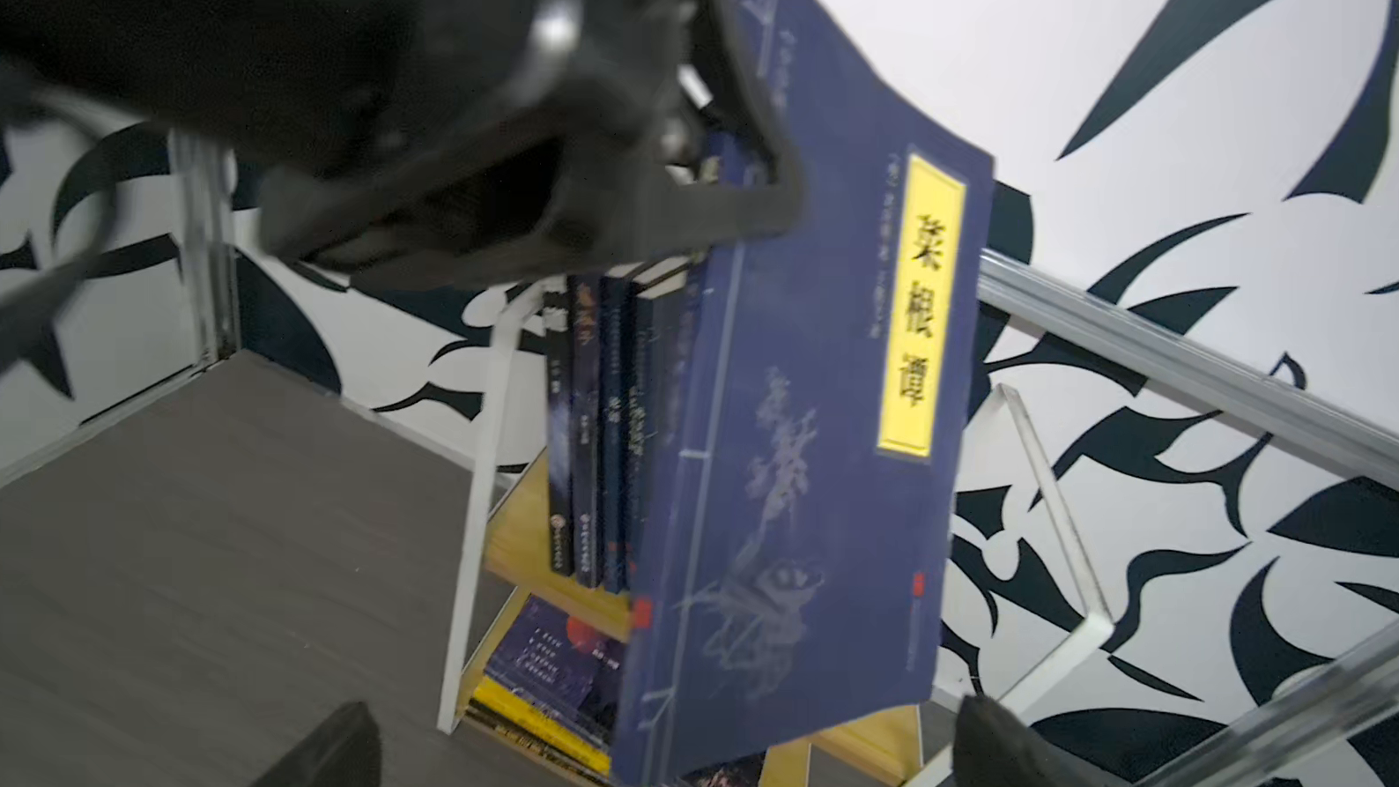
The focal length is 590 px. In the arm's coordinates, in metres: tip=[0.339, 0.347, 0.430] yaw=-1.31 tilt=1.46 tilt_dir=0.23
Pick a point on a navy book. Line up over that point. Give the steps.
Navy book: at (814, 449)
Where the gripper would land: below the picture
Offset right in the picture ≈ 0.045 m
Offset up in the picture ≈ 0.083 m
Picture right, in the arm's axes = (cos(yaw), sin(yaw)) = (cos(-1.31), sin(-1.31)) = (0.258, -0.966)
Picture up, in the arm's axes = (-sin(yaw), cos(yaw)) = (0.966, 0.258)
Move = offset right × picture right + offset up × picture up = 0.045 × (0.258, -0.966) + 0.083 × (0.966, 0.258) = (0.092, -0.022) m
Goal = tip + move = (0.339, 0.347) + (0.092, -0.022) = (0.431, 0.325) m
Distance to move = √(0.092² + (-0.022)²) = 0.095 m
Lined up before moving (within 0.02 m)? 0.095 ≥ 0.02, so no
